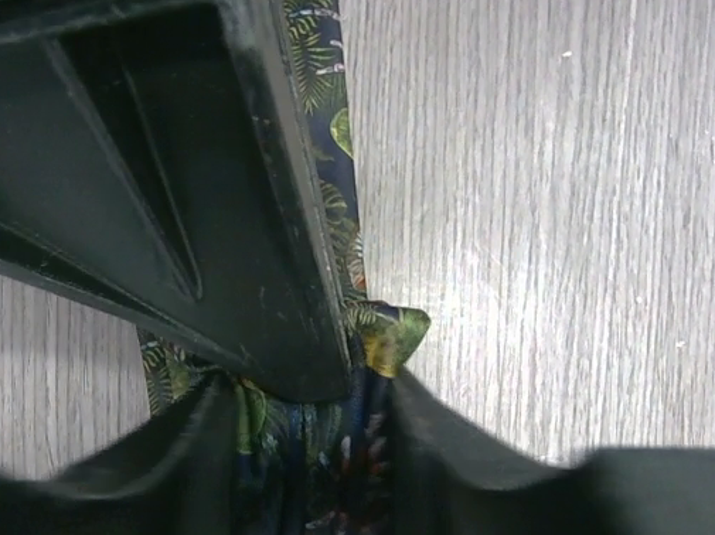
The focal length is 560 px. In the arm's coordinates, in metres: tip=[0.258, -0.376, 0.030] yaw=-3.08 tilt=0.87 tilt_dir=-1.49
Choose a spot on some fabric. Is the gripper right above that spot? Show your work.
Fabric: at (313, 463)
Going straight down, the gripper lands at: (313, 368)
Offset right in the image: about 0.001 m
Offset up in the image: about -0.015 m
Image right, in the arm's axes = (cos(yaw), sin(yaw)) = (cos(-3.08), sin(-3.08)) = (-0.998, -0.062)
Image up, in the arm's axes = (-sin(yaw), cos(yaw)) = (0.062, -0.998)
Move = offset right * image right + offset up * image up = 0.001 * (-0.998, -0.062) + (-0.015) * (0.062, -0.998) = (-0.002, 0.015) m
New position = tip + move = (0.258, -0.376) + (-0.002, 0.015) = (0.256, -0.361) m
Distance to move = sqrt((-0.002)^2 + 0.015^2) = 0.015 m
Lined up (within 0.02 m)? 0.015 < 0.02, so yes
